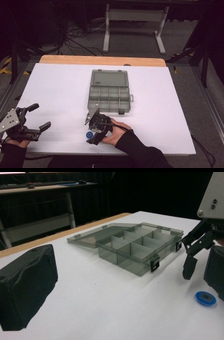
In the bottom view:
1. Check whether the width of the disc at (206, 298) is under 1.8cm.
No.
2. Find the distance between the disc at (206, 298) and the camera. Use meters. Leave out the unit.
0.240
